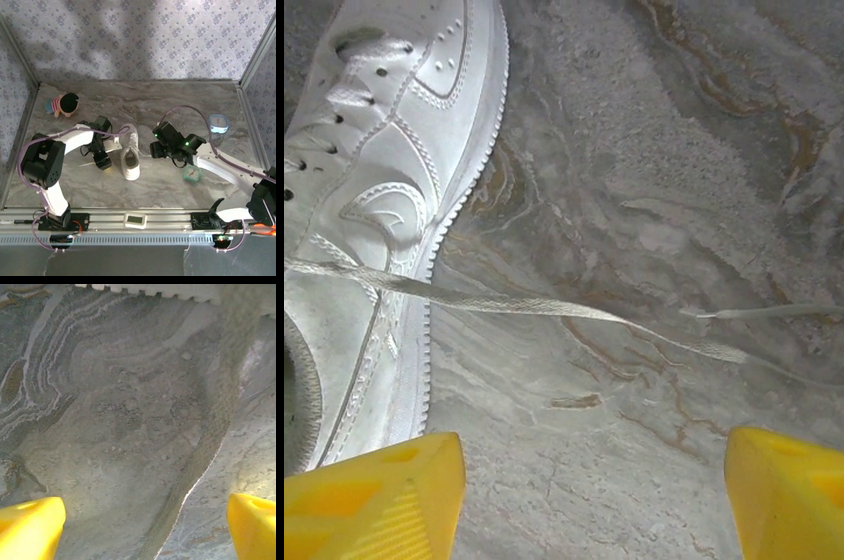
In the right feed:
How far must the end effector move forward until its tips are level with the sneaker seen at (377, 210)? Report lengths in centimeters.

9.7

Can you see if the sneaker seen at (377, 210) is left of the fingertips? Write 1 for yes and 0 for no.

1

